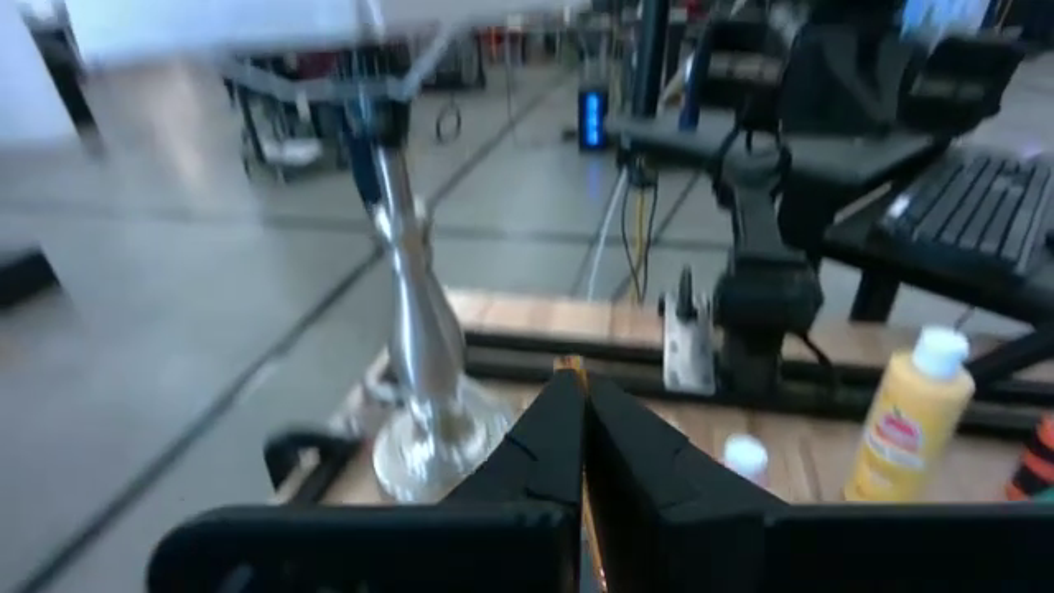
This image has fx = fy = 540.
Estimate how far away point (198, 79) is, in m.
5.61
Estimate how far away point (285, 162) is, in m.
3.68
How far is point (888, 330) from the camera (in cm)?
61.9
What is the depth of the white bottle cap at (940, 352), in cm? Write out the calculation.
True size: about 3.5 cm
Endpoints: (931, 378), (949, 329)
Size in the image = sqrt((949 - 931)^2 + (378 - 329)^2) = 52 px
Distance = focal length * true size / size in the image = 540 * 3.5 / 52 = 36.3 cm
